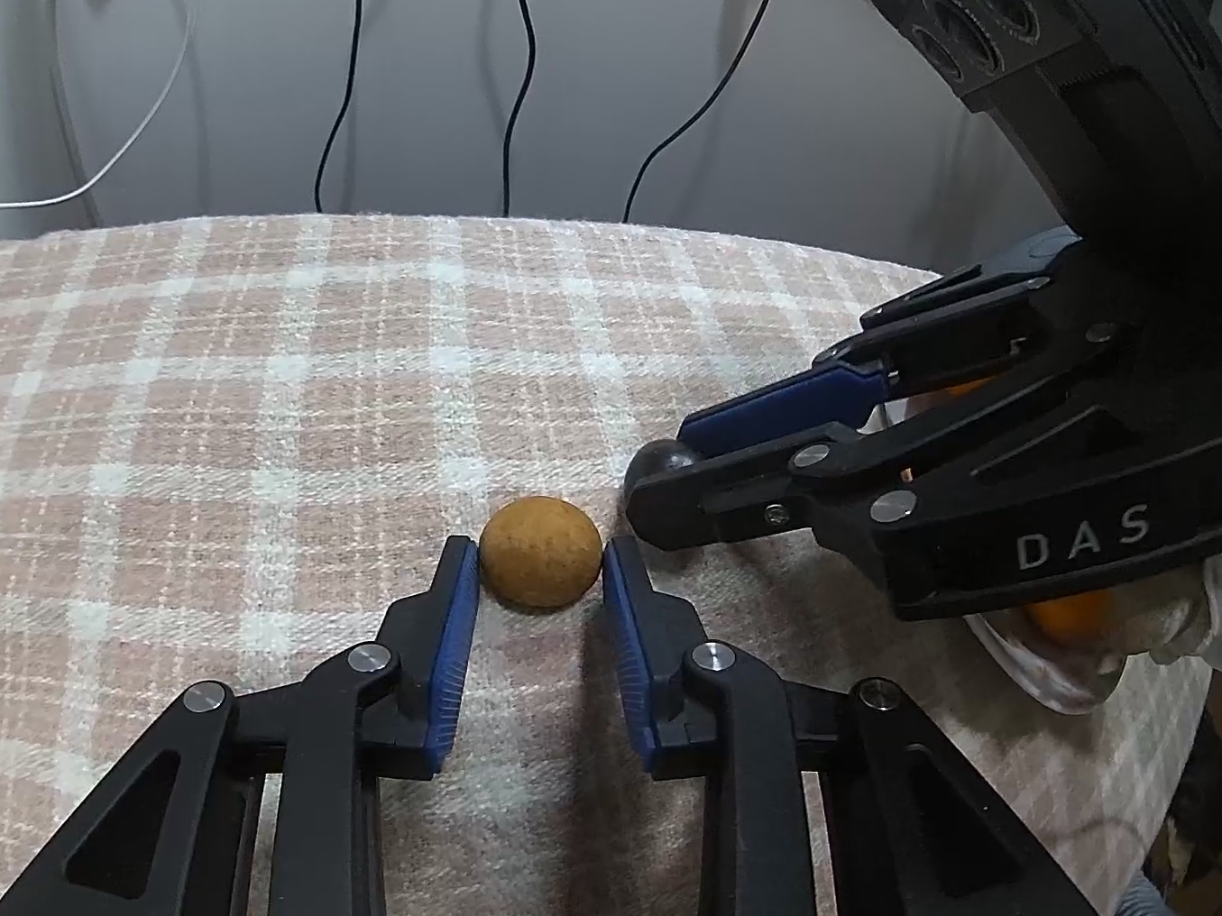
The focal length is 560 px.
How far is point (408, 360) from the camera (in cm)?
15.9
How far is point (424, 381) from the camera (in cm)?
15.6
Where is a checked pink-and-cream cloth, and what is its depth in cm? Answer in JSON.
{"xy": [138, 463], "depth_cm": 11.9}
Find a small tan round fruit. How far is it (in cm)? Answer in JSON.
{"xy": [539, 545], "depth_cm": 11.2}
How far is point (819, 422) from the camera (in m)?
0.127
